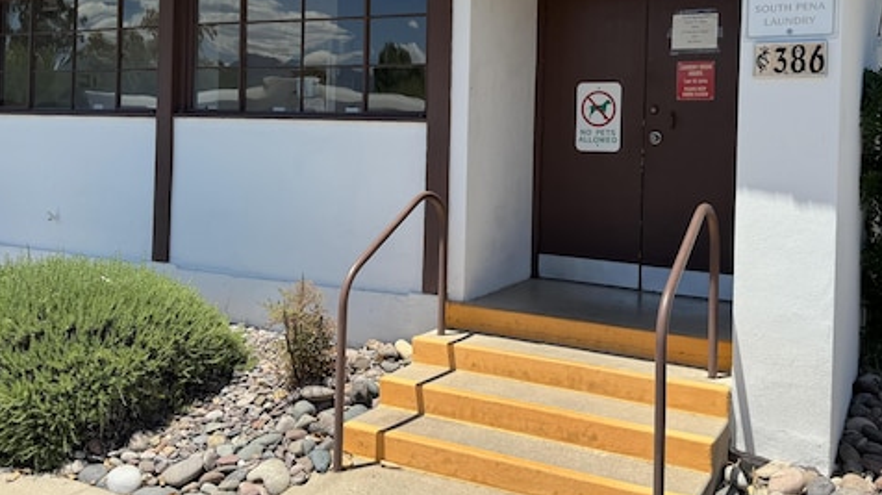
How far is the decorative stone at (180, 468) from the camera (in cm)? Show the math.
Opposite edges: (159, 481), (206, 458)
True size ≈ 26.2 cm
Apparent size = √((206 − 159)² + (481 − 458)²) = 52 px
Focal length ≈ 820 px
Depth = focal length × true size ÷ apparent size = 820 × 26.2 ÷ 52 = 413.2 cm
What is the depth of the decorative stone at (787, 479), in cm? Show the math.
Opposite edges: (768, 481), (806, 481)
True size ≈ 18.0 cm
Apparent size = 806 − 768 = 38 px
Depth = focal length × true size ÷ apparent size = 820 × 18.0 ÷ 38 = 388.4 cm
